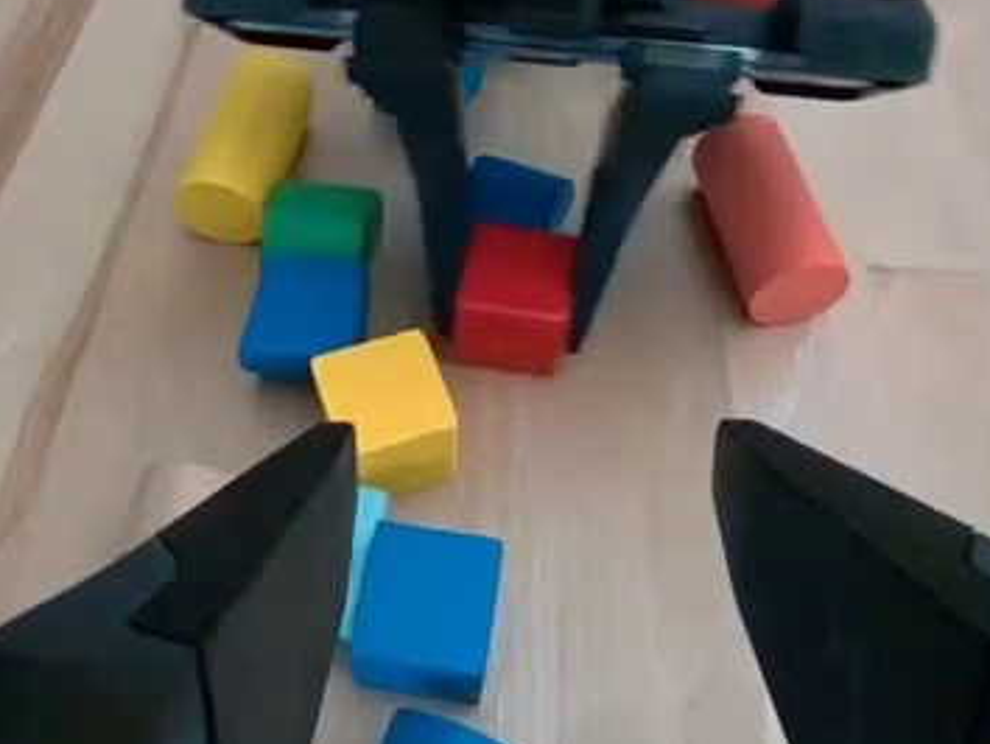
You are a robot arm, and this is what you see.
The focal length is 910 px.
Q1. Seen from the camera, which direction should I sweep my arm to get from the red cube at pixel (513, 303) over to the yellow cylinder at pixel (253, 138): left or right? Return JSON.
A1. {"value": "left"}

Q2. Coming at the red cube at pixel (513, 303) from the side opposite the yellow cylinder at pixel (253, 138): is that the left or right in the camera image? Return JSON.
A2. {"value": "right"}

